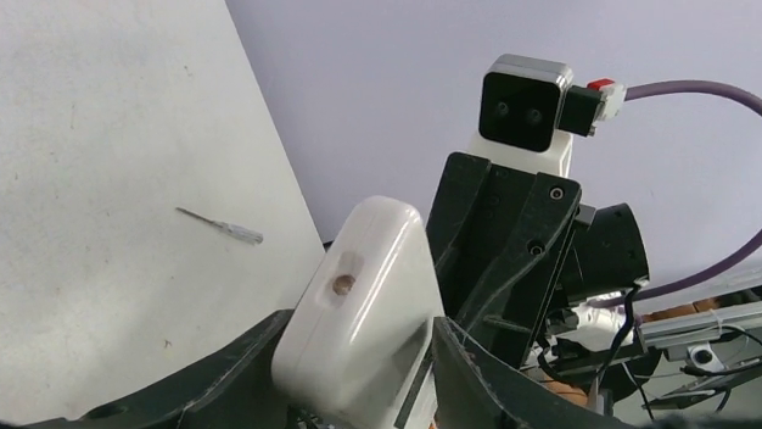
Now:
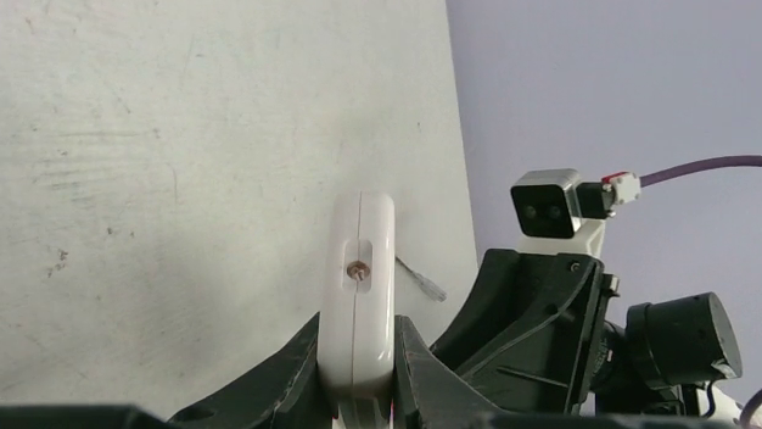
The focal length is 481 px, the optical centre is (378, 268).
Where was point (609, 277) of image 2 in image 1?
moved
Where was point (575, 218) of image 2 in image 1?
moved
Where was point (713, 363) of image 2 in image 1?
moved
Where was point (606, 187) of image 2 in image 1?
moved
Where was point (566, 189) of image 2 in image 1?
moved
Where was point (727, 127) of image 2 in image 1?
[490, 25]
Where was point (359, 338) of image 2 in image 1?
moved
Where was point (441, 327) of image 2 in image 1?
[266, 269]
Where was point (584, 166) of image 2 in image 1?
[377, 83]
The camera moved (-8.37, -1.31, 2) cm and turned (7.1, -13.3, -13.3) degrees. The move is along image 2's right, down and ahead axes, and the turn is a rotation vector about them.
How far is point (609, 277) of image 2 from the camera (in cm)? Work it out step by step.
Match in image 1: it moved, so can't triangulate
Estimated depth ≈ 28.4 cm
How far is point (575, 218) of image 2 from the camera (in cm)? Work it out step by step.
Match in image 1: it moved, so can't triangulate
Estimated depth ≈ 30.3 cm
